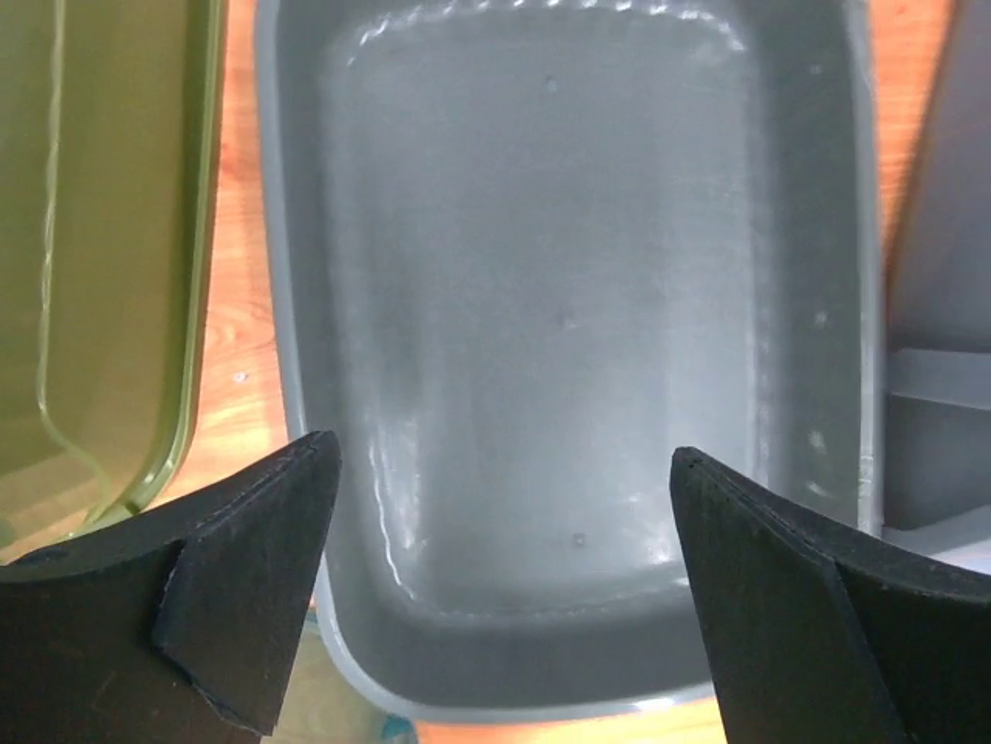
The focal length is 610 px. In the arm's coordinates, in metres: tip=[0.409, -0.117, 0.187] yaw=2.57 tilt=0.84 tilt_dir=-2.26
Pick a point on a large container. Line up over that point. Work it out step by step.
Large container: pixel (573, 228)
Going straight down, the gripper lands at: (463, 399)
Offset right in the image ~ 0.055 m
Offset up in the image ~ 0.090 m
Image right, in the arm's axes = (cos(yaw), sin(yaw)) = (cos(2.57), sin(2.57)) = (-0.841, 0.541)
Image up, in the arm's axes = (-sin(yaw), cos(yaw)) = (-0.541, -0.841)
Move = offset right * image right + offset up * image up = 0.055 * (-0.841, 0.541) + 0.090 * (-0.541, -0.841) = (-0.095, -0.046) m
Goal = tip + move = (0.409, -0.117) + (-0.095, -0.046) = (0.314, -0.163) m
Distance to move = sqrt((-0.095)**2 + (-0.046)**2) = 0.106 m
Lined up before moving (within 0.02 m)? 0.106 >= 0.02, so no
